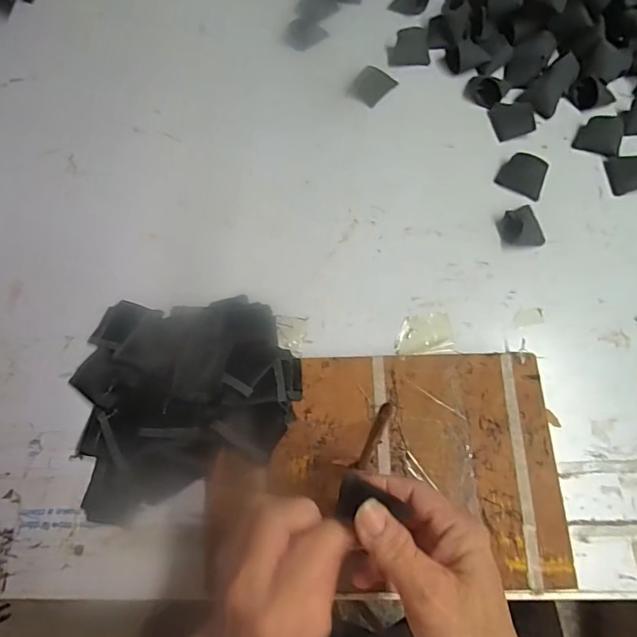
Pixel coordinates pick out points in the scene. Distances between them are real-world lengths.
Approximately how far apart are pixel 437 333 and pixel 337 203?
163 mm

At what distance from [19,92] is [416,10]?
47.7cm

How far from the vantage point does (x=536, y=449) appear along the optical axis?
36.7 centimetres

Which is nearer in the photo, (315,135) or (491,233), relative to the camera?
(491,233)

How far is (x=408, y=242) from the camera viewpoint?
451 millimetres

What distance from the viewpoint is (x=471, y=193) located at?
47.0cm

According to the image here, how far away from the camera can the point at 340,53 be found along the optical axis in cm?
53.6

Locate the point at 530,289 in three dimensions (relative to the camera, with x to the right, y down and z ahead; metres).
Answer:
(0.198, -0.027, 0.431)

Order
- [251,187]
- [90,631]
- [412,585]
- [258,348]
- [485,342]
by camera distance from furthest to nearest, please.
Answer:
[90,631]
[251,187]
[485,342]
[258,348]
[412,585]

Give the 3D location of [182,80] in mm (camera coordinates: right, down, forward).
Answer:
(-156, -272, 528)

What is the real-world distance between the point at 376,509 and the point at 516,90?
0.479m

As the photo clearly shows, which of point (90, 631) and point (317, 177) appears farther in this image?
point (90, 631)

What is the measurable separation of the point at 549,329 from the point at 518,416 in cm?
9.2

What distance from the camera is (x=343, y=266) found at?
442 mm

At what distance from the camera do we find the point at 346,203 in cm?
46.4

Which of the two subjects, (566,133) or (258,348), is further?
(566,133)

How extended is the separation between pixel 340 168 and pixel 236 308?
190mm

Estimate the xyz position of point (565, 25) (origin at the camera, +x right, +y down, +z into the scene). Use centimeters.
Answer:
(26.7, -31.6, 49.8)

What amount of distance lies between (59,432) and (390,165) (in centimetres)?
40.1

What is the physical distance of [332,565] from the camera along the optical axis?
25.5 cm

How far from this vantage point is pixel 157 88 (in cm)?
52.4

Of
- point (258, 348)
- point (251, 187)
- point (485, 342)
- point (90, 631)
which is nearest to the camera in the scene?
point (258, 348)

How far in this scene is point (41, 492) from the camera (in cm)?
37.8
